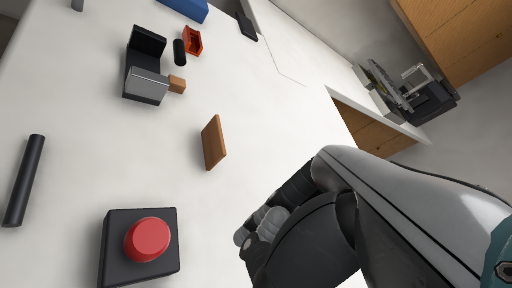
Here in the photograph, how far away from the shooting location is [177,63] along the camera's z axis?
1.689 ft

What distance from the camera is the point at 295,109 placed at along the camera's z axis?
879 mm

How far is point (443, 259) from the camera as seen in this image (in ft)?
0.153

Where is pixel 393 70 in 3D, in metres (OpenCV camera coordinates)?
(1.629, -0.871, 2.588)

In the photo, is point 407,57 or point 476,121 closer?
point 407,57

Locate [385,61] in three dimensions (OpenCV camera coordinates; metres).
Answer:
(1.434, -0.913, 2.418)

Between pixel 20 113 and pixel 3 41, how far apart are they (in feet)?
4.889

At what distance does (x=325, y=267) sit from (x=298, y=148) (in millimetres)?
669

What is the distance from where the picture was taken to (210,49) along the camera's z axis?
2.365 ft

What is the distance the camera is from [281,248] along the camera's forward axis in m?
0.086

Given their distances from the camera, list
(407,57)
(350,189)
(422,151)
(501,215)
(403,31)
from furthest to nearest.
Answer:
(422,151), (407,57), (403,31), (350,189), (501,215)

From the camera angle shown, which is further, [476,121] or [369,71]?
[476,121]

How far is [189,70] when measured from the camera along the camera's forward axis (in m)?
0.597

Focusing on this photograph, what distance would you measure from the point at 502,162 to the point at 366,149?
5.136 feet

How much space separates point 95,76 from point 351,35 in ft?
7.082

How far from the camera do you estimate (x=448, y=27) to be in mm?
1776

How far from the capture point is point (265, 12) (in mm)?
1344

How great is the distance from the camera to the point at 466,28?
1835 mm

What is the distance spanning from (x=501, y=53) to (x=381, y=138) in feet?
4.649

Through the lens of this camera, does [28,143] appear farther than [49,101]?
No

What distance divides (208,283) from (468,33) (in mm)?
2731

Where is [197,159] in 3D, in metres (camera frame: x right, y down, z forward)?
(-0.123, 0.033, 0.458)

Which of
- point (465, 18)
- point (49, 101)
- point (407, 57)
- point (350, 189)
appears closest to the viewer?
point (350, 189)
